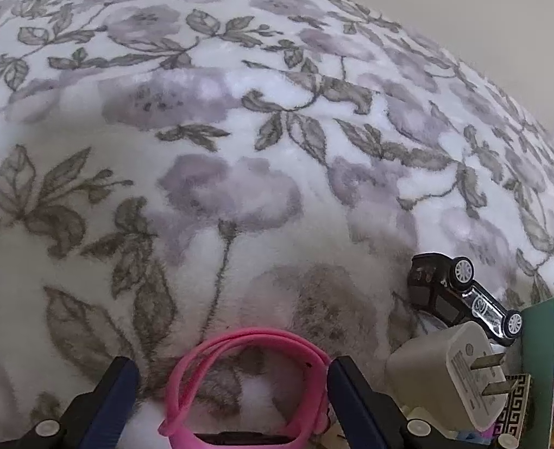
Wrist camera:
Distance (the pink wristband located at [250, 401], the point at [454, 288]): 9.9 cm
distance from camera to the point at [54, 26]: 20.2 cm
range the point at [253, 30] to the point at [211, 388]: 25.1 cm
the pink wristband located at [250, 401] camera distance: 11.4 cm
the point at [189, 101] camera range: 17.6 cm
